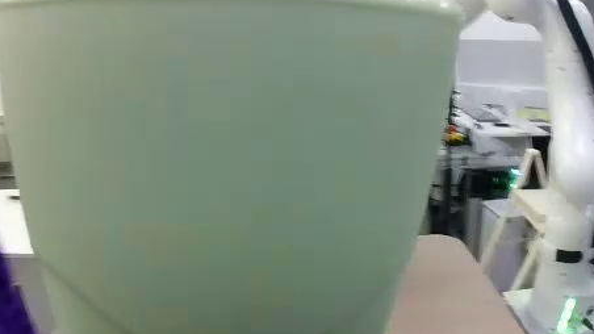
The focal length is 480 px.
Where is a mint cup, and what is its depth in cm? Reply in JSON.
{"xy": [225, 142], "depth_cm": 5.9}
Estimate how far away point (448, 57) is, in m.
0.063
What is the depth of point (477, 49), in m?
2.107
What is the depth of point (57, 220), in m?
0.068
